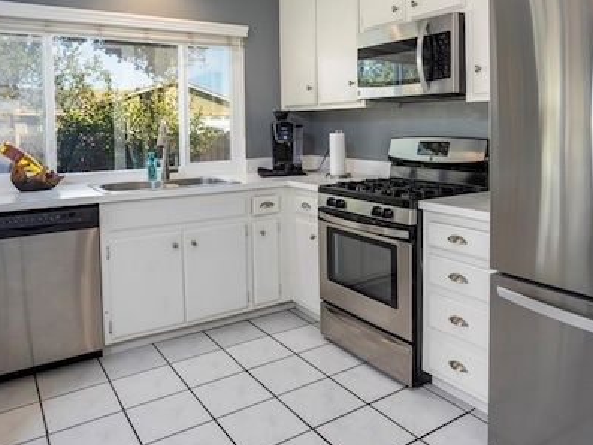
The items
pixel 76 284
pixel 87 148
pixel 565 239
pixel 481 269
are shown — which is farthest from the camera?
pixel 87 148

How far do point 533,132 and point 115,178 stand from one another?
8.64ft

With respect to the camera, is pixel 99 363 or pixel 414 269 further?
pixel 99 363

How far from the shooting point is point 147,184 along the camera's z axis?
3481mm

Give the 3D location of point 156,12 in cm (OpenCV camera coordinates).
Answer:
(-92, -138, 346)

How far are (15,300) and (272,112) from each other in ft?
7.12

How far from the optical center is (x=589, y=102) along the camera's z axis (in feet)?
4.88

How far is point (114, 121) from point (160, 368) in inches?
63.4

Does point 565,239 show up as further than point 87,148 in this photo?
No

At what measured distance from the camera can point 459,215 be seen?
2186mm

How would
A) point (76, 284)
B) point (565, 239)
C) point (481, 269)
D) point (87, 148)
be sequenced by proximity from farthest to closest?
point (87, 148) → point (76, 284) → point (481, 269) → point (565, 239)

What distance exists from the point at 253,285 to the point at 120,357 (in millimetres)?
875

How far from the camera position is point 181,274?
3.15m

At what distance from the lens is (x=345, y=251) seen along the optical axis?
286cm

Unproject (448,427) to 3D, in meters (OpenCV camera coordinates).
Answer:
(0.63, 0.84, 2.21)

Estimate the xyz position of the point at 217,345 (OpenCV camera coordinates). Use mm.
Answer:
(-451, 705, 3122)

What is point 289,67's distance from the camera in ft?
12.7

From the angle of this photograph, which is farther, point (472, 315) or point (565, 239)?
point (472, 315)

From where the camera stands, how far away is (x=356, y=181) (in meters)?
3.13

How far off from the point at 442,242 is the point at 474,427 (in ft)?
2.52

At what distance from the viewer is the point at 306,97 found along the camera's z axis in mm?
3679

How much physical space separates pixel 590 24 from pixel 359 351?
1.90 metres

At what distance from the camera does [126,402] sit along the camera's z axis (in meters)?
2.51
